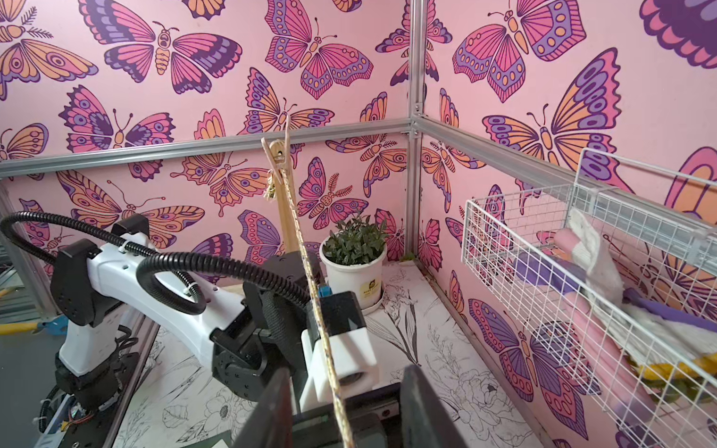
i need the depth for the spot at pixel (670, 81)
0.33 m

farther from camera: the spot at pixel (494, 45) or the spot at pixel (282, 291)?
the spot at pixel (494, 45)

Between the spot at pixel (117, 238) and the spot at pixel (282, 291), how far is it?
0.23 m

